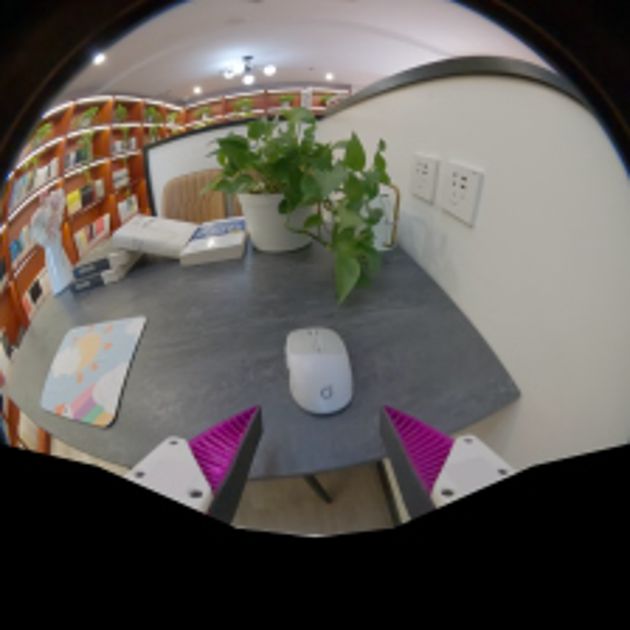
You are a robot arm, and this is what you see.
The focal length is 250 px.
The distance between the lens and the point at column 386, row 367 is 26.4 cm.
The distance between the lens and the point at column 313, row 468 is 17.9 cm.
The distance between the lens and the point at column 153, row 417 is 20.5 cm.
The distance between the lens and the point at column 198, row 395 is 23.3 cm.
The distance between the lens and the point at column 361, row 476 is 78.4 cm.
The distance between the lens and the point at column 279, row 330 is 31.2 cm.
